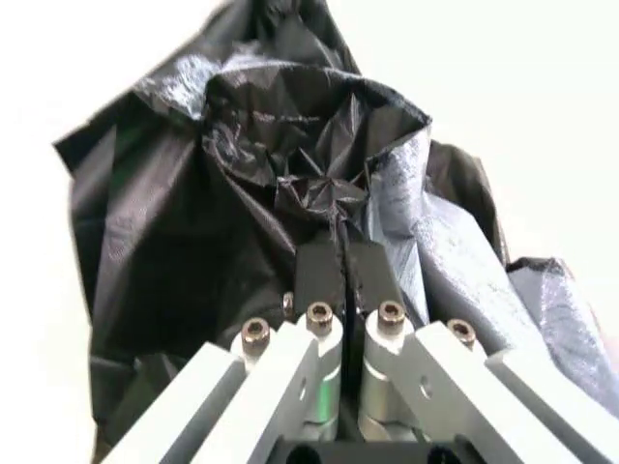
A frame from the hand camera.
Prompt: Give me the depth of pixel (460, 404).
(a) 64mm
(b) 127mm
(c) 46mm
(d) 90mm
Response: (a) 64mm

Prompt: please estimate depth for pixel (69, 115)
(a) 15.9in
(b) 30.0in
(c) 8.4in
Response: (c) 8.4in

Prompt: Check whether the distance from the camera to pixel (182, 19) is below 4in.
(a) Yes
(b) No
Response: (b) No

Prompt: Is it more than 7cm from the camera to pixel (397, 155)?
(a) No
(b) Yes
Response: (b) Yes

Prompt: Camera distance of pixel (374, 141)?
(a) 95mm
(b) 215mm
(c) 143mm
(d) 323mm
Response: (c) 143mm

